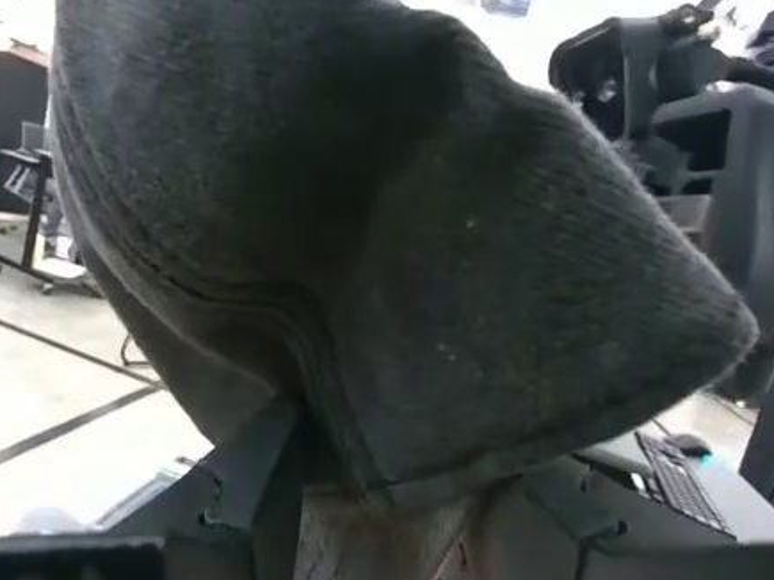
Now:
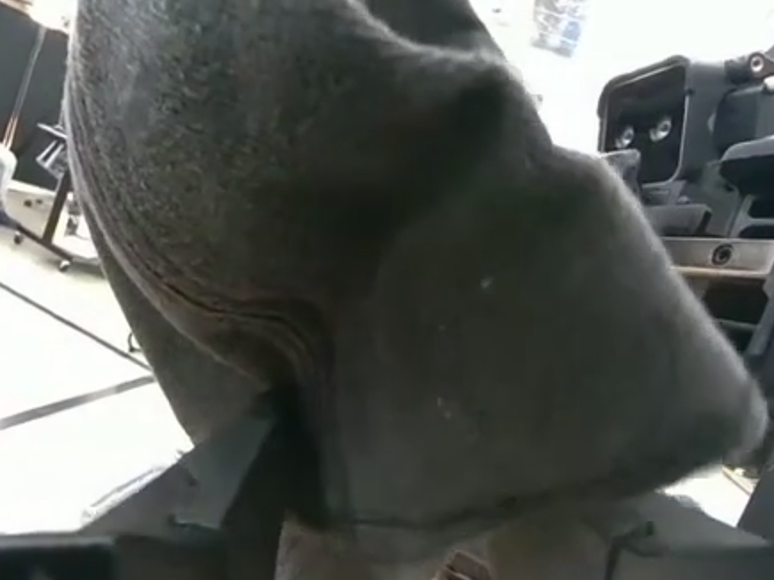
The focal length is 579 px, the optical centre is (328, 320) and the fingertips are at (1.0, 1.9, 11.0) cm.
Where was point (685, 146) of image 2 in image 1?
[629, 106]
